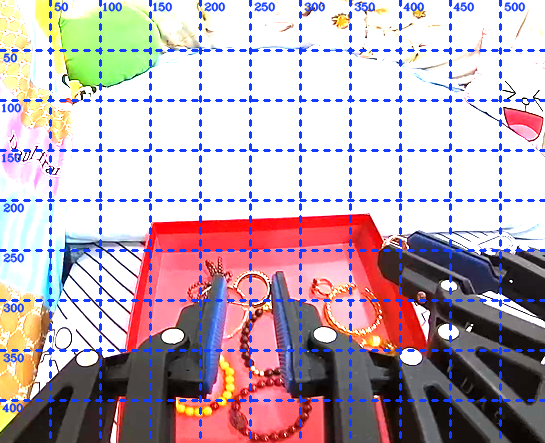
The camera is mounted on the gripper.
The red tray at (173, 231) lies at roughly 287 millimetres from the camera.
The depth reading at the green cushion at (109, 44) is 583 millimetres.
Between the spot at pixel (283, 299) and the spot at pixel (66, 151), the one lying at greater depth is the spot at pixel (66, 151).
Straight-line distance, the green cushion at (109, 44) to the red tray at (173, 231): 680 millimetres.
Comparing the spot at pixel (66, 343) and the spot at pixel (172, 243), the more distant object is the spot at pixel (172, 243).
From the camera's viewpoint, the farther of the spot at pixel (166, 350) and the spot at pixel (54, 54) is the spot at pixel (54, 54).
